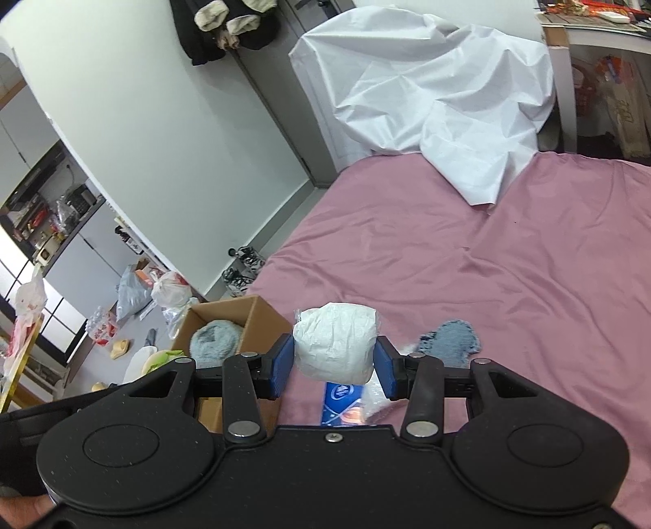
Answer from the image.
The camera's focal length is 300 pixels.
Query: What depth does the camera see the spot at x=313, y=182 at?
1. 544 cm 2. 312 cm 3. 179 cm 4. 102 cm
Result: 3
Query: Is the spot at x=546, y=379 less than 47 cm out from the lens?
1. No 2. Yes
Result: 2
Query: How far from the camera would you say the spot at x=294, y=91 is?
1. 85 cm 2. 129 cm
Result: 2
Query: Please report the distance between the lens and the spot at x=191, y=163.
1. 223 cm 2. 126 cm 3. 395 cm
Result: 2
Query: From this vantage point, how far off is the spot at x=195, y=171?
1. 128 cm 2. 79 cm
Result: 1
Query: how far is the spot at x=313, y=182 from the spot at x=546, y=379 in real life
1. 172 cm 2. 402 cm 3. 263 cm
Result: 1
